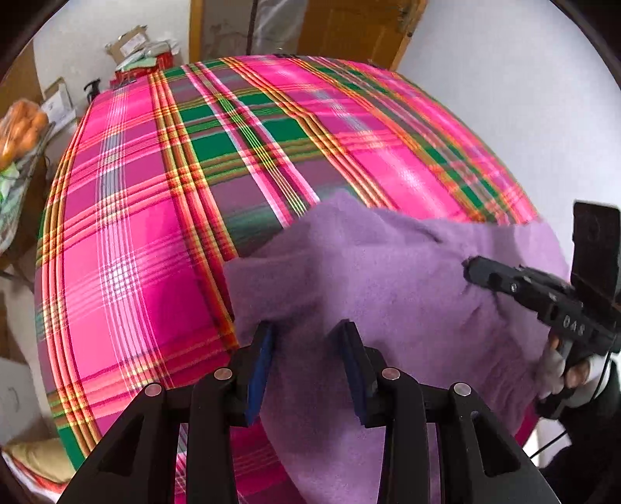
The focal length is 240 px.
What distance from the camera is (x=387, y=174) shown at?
0.221 m

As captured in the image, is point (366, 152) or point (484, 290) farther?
point (366, 152)

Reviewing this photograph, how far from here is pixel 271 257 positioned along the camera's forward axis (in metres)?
0.131

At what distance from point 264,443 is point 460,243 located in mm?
199

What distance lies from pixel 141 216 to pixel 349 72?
47.4 centimetres

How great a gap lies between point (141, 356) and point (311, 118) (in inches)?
10.96

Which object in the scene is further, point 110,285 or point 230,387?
point 110,285

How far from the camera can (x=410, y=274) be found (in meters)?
0.143

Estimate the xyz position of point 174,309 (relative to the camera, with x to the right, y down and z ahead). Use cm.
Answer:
(-8.1, 2.6, 12.5)

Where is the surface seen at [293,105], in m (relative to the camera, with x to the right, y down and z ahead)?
(-0.020, -0.200, 0.247)

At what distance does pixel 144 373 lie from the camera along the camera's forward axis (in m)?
0.105

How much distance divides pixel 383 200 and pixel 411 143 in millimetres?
142

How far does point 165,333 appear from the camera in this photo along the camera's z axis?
11.8 centimetres

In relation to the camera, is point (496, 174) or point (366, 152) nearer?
point (366, 152)

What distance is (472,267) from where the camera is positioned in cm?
15.2

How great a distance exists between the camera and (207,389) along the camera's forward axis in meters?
0.066

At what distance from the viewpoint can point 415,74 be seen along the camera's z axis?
2.786ft

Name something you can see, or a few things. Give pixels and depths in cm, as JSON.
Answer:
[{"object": "plaid-covered bed", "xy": [163, 202], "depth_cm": 15.4}, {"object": "purple fleece garment", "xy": [388, 279], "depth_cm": 13.7}]
